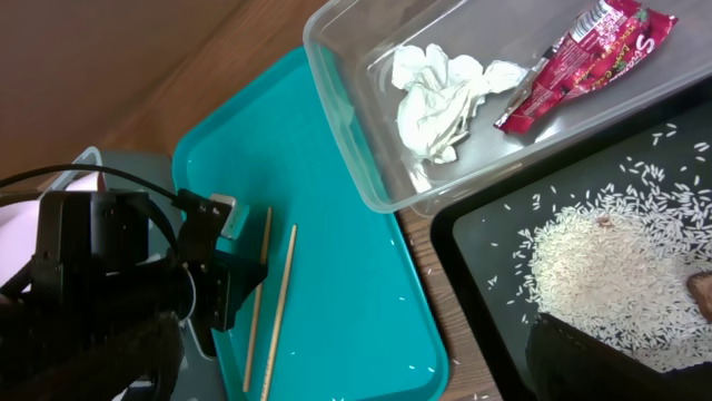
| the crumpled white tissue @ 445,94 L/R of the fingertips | Right. |
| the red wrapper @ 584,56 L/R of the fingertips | Right. |
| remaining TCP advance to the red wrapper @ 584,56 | 23.3 cm. |
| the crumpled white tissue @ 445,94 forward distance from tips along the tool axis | 26.5 cm. |
